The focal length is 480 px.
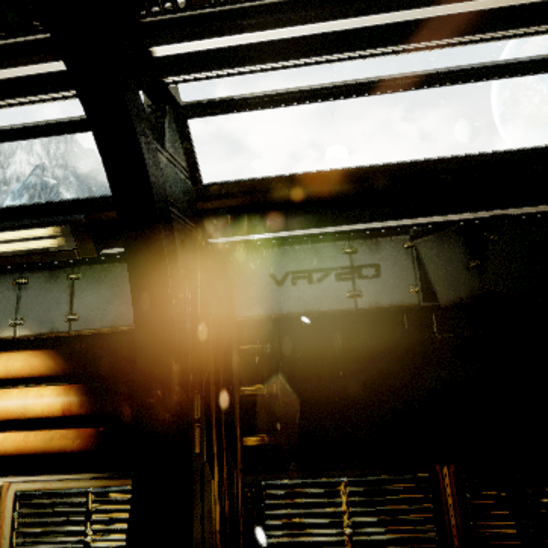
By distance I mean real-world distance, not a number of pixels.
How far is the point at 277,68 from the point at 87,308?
109 inches

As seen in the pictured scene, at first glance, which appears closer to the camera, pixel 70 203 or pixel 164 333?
pixel 164 333

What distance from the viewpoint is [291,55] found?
3.01 m

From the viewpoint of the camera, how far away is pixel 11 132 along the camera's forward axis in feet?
12.7

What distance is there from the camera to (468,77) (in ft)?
11.0

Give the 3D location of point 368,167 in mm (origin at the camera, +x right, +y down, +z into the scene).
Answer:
(769, -874, 3827)

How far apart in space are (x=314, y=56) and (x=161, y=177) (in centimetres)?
129

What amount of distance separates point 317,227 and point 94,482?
2.76m

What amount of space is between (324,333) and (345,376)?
370 millimetres

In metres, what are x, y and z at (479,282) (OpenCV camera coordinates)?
(1.68, 0.05, 3.96)

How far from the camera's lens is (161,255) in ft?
10.3

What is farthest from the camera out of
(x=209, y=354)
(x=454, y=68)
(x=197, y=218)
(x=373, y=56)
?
(x=197, y=218)

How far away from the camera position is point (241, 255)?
14.3ft

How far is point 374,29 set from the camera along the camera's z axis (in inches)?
110

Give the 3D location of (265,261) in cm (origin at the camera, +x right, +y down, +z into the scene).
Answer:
(-7, -13, 430)

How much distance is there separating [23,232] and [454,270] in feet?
12.3

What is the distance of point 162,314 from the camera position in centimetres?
321

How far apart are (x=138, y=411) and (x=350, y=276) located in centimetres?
195

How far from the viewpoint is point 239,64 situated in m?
3.08

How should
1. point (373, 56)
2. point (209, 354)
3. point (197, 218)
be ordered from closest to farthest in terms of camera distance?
1. point (373, 56)
2. point (209, 354)
3. point (197, 218)

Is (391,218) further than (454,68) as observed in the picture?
Yes

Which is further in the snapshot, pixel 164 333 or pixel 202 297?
pixel 202 297

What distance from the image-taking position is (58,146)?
170ft
